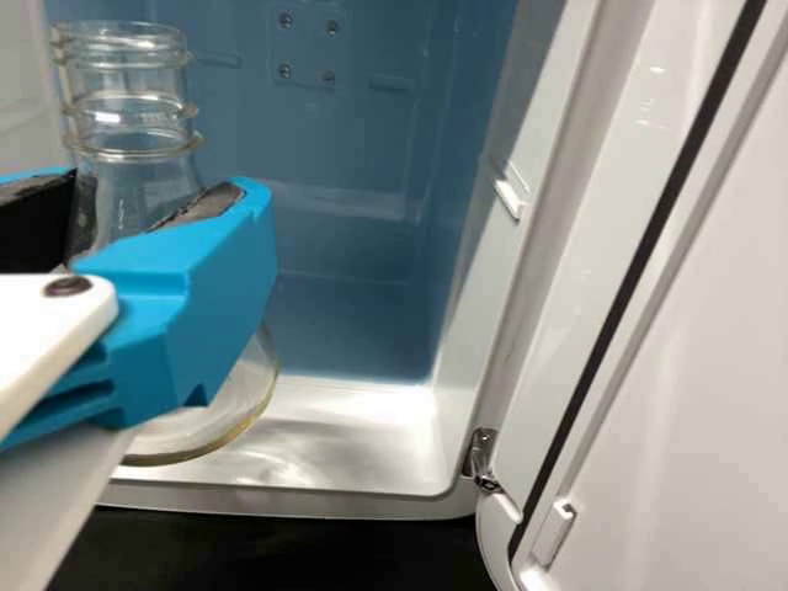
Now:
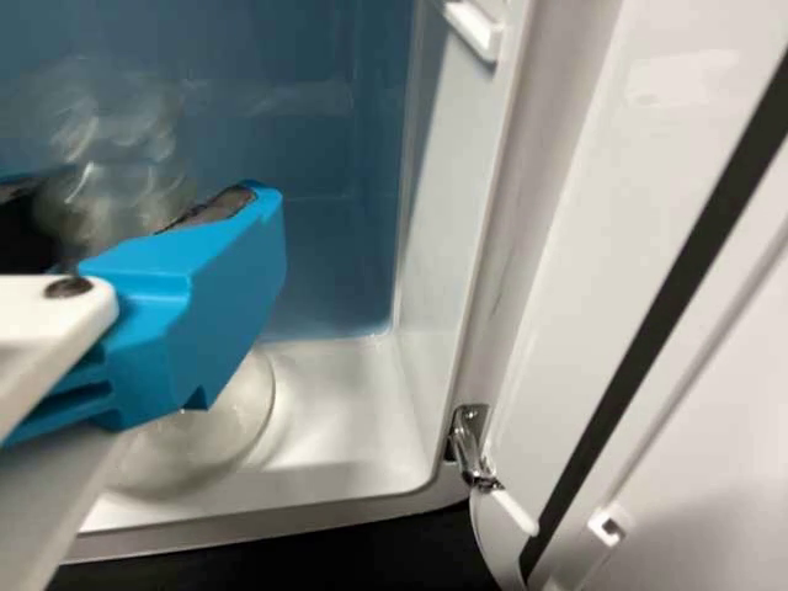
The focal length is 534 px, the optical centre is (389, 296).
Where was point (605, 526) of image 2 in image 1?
[564, 507]
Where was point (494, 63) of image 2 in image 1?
[518, 220]
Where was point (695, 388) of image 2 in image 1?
[612, 410]
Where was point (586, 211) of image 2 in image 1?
[560, 305]
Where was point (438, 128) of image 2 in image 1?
[483, 247]
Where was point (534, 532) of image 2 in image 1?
[520, 520]
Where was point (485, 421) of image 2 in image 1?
[494, 442]
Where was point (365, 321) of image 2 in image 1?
[410, 371]
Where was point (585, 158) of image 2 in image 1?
[561, 277]
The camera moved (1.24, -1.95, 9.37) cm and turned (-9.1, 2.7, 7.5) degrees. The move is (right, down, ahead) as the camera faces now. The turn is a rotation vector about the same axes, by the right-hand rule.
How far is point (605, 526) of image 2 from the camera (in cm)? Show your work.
Match in image 1: (564, 507)
Lens distortion: small
With the camera's turn undone = (564, 507) rotated by (9.1, -2.7, -7.5) degrees = (549, 391)
Parallax in y = 391 - 526 = -135 px
Pixels from centre = 391 - 296 = 95 px
Depth = (focal length * move down - pixels from centre * move ahead) / parallax = (534 * (-1.95) - 95 * 9.37) / (-135) = (-1041.3 - 890.15) / (-135) = -1931.45 / (-135) = 14.3 cm
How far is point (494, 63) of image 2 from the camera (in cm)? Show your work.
Match in image 1: (518, 220)
Lens distortion: small
With the camera's turn undone = (518, 220) rotated by (9.1, -2.7, -7.5) degrees = (479, 117)
Parallax in y = 117 - 63 = 54 px
Pixels from centre = 117 - 296 = -179 px
Depth = (focal length * move down - pixels from centre * move ahead) / parallax = (534 * (-1.95) - (-179) * 9.37) / 54 = (-1041.3 - (-1677.23)) / 54 = 635.93 / 54 = 11.8 cm
